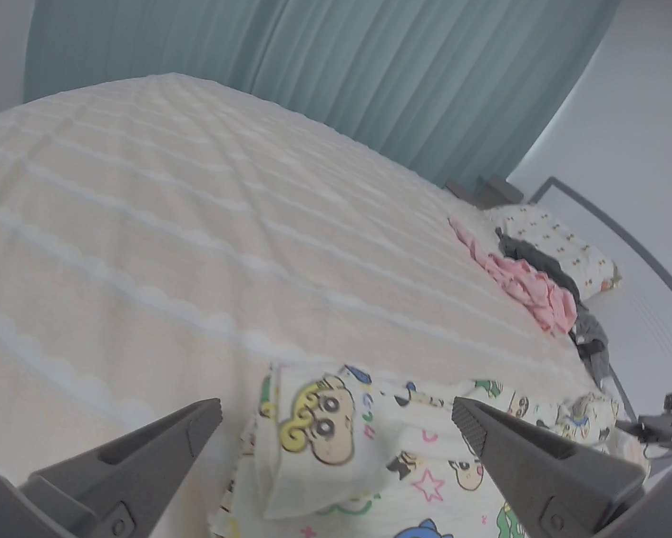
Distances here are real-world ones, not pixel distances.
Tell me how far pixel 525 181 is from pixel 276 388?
1.883 meters

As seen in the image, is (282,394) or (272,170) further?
(272,170)

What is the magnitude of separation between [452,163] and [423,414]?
66.77 inches

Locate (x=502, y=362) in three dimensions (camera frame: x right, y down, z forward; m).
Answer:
(0.242, 0.133, 0.300)

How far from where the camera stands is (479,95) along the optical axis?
3.696 feet

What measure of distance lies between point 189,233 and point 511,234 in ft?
4.070

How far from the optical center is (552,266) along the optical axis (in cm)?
58.8

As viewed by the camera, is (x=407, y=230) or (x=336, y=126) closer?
(x=407, y=230)

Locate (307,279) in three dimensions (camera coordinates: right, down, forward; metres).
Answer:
(-0.028, 0.010, 0.244)

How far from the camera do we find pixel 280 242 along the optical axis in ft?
0.879

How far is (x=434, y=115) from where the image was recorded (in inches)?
47.68

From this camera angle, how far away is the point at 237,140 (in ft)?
1.441

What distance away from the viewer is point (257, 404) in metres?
0.138

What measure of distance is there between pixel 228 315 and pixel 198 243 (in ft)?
0.275

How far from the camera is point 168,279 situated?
0.557ft

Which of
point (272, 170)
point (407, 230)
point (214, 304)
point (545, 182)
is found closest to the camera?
point (214, 304)

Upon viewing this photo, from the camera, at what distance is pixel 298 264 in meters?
0.255

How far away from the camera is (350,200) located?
0.460 m

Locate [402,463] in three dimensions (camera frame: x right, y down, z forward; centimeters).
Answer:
(4.1, 11.8, 12.3)

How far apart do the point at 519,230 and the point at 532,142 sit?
35.10 inches

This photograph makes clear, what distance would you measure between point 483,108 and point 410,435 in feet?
5.709

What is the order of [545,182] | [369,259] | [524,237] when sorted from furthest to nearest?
[545,182]
[524,237]
[369,259]

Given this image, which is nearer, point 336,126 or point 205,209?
point 205,209
